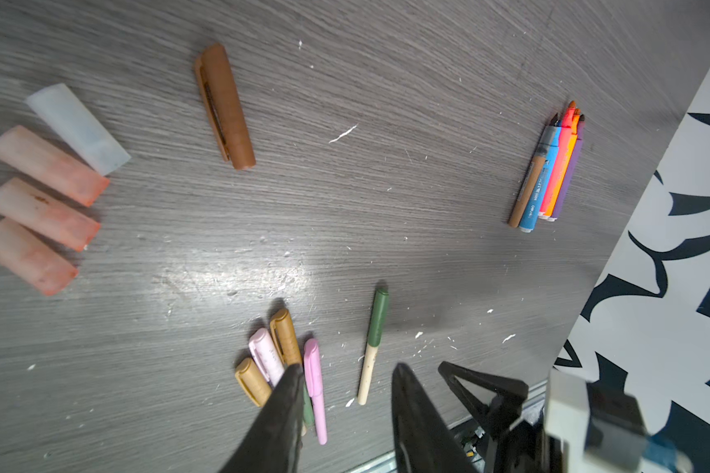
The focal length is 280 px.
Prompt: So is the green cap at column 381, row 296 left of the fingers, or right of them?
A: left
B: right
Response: B

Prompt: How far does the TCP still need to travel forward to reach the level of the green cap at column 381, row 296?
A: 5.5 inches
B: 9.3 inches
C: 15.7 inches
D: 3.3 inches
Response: A

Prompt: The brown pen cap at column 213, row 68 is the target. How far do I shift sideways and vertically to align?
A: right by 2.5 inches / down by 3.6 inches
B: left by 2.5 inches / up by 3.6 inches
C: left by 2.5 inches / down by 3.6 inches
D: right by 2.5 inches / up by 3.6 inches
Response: B

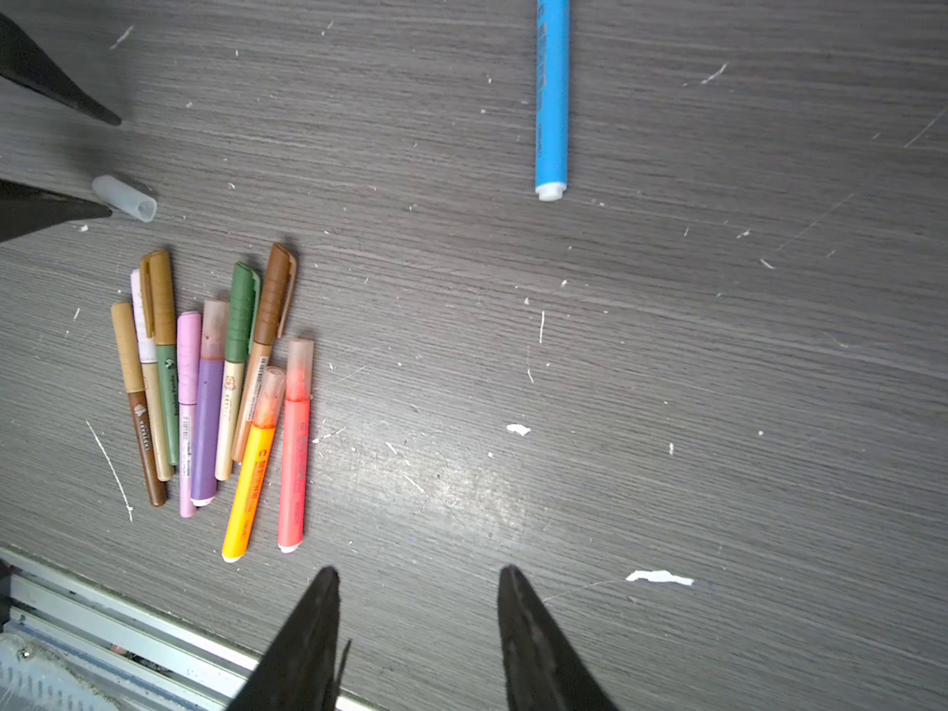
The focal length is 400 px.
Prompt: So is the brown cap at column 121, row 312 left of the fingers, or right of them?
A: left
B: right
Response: A

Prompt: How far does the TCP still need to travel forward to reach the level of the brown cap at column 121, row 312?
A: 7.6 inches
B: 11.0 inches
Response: A

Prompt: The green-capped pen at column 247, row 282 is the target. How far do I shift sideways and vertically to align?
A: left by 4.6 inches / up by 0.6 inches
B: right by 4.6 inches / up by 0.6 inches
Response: A

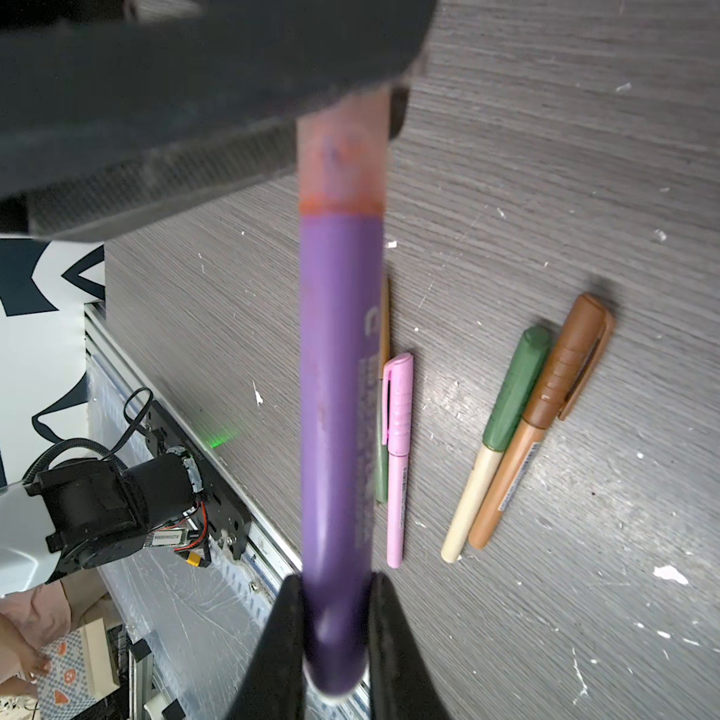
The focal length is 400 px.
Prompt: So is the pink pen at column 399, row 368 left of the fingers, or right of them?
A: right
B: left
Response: A

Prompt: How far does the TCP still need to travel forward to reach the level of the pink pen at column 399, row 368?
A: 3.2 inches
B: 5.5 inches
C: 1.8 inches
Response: B

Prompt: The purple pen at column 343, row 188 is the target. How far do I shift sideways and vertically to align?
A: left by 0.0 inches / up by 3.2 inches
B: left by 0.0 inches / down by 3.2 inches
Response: A

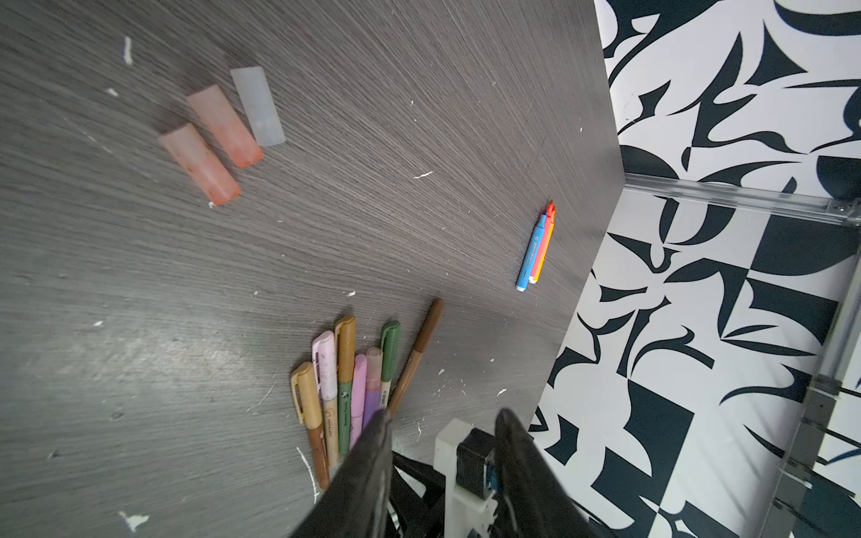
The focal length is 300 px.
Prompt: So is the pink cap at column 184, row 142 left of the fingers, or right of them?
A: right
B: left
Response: B

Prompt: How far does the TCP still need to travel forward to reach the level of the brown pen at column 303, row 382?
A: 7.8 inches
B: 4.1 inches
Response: B

